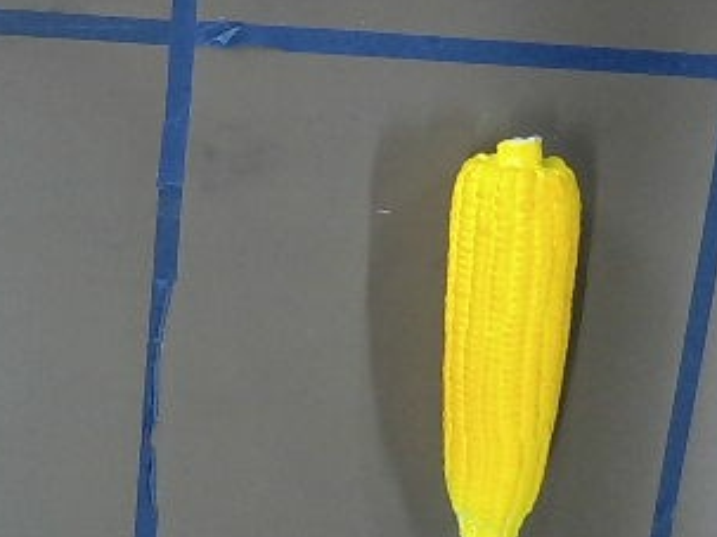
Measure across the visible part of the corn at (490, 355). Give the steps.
True span ≈ 4.6 cm
Edge pixels: (446, 353), (564, 360)
Span in the image = sqrt((564 - 446)^2 + (360 - 353)^2) = 118 px
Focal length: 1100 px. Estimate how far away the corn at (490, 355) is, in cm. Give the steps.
Depth = focal length * true span / span in the image = 1100 * 4.6 / 118 = 42.9 cm
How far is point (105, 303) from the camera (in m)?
0.461
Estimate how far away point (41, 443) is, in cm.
47.2
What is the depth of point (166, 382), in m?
0.471
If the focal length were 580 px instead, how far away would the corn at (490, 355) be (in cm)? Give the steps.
Depth = focal length * true span / span in the image = 580 * 4.6 / 118 = 22.6 cm
